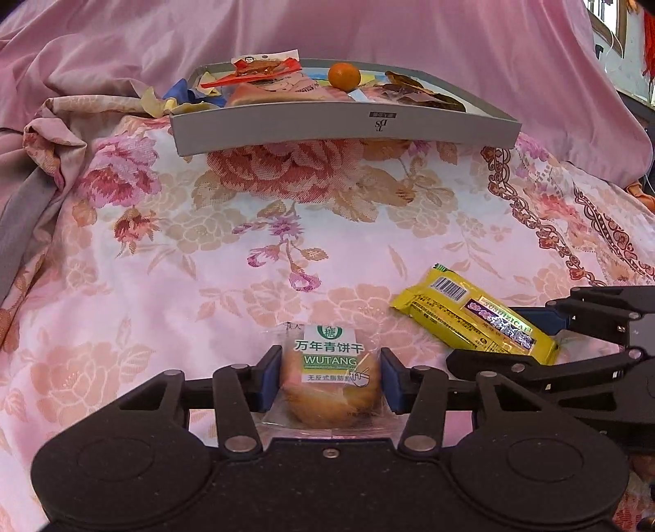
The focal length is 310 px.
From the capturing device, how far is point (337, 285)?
20.4 centimetres

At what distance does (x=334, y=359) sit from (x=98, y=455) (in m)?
0.102

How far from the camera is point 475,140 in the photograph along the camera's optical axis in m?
0.262

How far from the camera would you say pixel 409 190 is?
294 mm

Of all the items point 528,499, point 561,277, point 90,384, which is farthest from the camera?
point 561,277

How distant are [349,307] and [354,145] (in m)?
0.174

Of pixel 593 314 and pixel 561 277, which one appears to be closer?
pixel 593 314

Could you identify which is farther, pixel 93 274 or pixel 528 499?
pixel 93 274

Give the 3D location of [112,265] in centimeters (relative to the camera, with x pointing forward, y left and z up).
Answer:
(19.3, 16.8, 1.3)

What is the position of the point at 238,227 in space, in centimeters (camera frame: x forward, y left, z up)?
(23.7, 7.5, 4.4)

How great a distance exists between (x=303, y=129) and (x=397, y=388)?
0.653 feet

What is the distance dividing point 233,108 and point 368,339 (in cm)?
18.1

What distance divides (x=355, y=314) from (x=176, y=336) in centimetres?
10.8

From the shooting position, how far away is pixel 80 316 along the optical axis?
15.5 centimetres

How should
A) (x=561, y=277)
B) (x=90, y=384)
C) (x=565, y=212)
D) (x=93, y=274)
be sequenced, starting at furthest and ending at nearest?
(x=565, y=212) → (x=561, y=277) → (x=93, y=274) → (x=90, y=384)

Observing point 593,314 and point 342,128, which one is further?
point 342,128

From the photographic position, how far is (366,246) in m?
0.232

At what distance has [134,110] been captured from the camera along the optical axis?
26.2 cm

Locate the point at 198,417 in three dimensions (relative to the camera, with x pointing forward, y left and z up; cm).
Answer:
(12.8, 6.4, -6.5)

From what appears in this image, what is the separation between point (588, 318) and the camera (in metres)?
0.147

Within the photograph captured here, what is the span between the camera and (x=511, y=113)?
0.512 m

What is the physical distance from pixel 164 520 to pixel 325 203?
0.254m

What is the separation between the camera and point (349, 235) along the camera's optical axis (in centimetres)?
23.9
